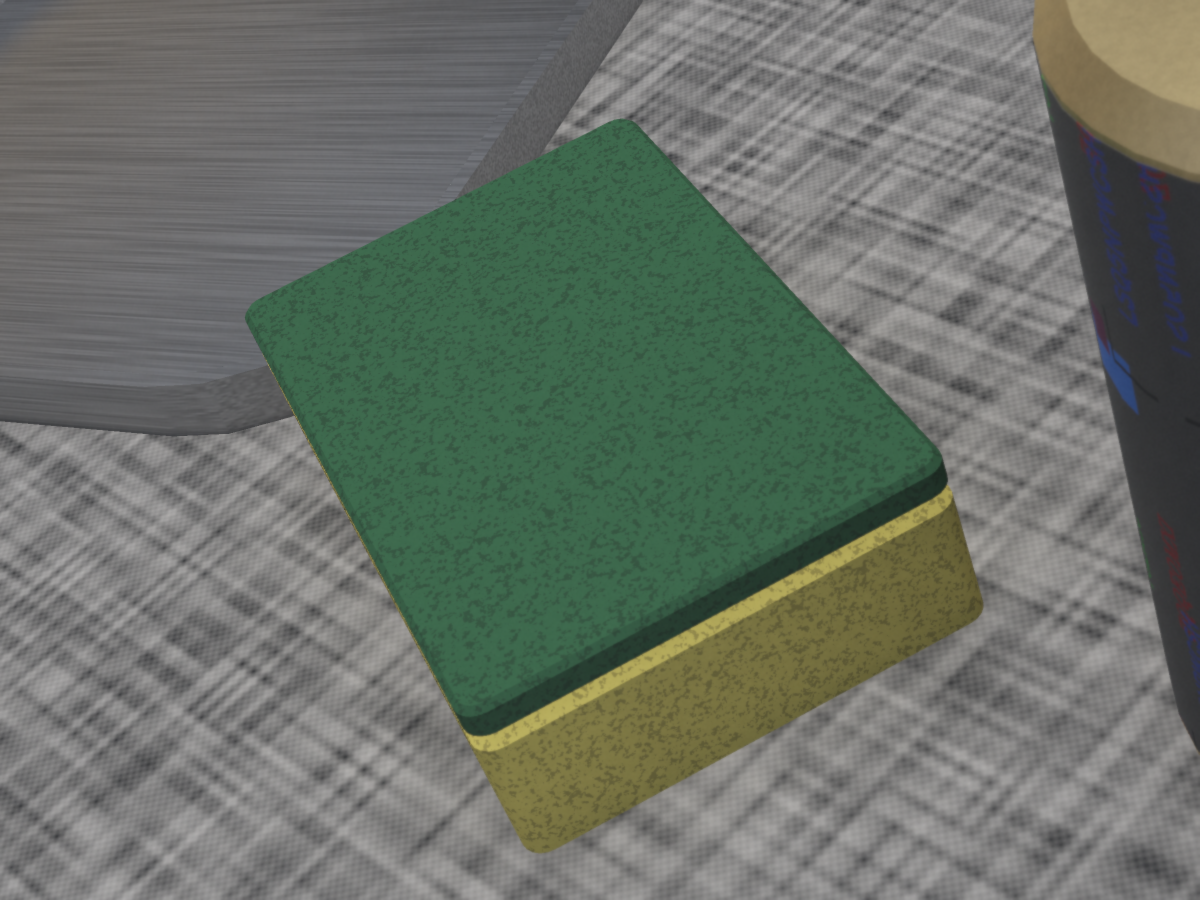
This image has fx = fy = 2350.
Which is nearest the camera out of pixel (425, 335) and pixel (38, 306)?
pixel (425, 335)
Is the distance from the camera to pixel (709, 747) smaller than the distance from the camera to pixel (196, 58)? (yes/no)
Yes
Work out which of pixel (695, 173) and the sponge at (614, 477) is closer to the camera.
sponge at (614, 477)
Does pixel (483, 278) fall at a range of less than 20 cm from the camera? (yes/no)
No
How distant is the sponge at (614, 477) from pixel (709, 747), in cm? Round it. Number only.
4
